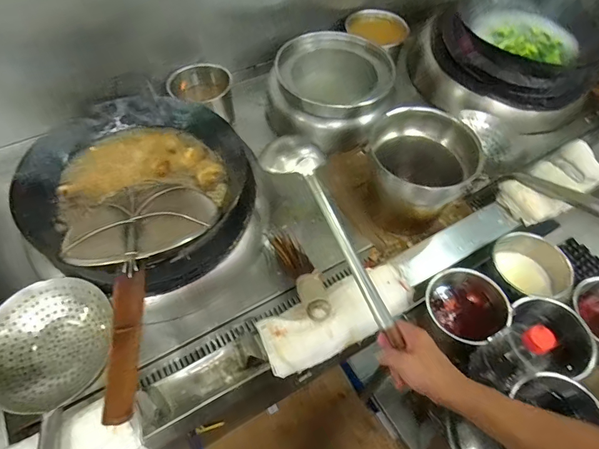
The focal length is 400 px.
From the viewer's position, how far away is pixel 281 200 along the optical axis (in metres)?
1.042

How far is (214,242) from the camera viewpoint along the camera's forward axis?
0.845 meters

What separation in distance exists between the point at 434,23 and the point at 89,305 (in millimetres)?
1254

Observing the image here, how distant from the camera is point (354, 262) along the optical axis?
2.248 ft

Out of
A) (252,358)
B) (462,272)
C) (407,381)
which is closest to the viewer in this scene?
(407,381)

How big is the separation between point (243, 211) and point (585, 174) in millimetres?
882

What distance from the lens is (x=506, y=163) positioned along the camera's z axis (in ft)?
3.717

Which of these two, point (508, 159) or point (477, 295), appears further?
point (508, 159)

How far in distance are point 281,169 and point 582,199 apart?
0.704 metres

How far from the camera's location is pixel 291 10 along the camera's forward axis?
4.482 ft

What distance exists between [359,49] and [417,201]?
1.836 ft

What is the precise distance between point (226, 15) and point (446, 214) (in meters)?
0.953

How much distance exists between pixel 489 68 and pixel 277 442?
1.457 meters

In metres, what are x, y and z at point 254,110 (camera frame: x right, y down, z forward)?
(-0.143, -0.363, 1.288)

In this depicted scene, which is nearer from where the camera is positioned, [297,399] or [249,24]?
[249,24]

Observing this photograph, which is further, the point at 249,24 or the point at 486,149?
the point at 249,24

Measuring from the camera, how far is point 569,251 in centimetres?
189.8

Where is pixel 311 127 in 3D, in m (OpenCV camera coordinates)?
(0.033, -0.273, 1.138)

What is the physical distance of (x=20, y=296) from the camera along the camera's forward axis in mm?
751

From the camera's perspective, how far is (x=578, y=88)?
1.302 m

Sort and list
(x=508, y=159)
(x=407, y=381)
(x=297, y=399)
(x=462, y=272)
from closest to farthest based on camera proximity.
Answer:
(x=407, y=381)
(x=462, y=272)
(x=508, y=159)
(x=297, y=399)

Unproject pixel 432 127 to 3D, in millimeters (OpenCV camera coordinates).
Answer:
(312, -227, 945)

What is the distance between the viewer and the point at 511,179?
1.007 metres
